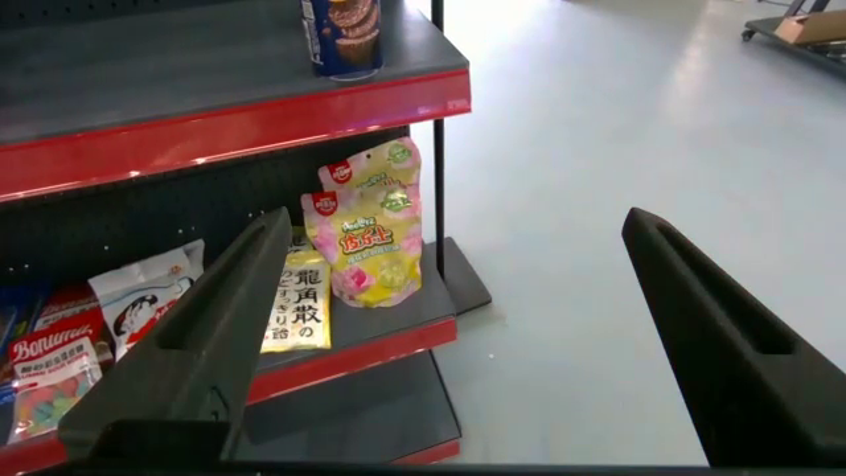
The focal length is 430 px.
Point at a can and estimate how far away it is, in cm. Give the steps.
Pixel: (341, 21)
Opposite edges: (308, 40), (380, 40)
Size in pixels = 380 - 308 = 72 px
Physical size ~ 6.0 cm
Distance = focal length * physical size / size in pixels = 430 * 6.0 / 72 = 35.8 cm
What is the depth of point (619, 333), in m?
1.272
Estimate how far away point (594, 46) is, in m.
2.480
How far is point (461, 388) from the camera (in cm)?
115.2
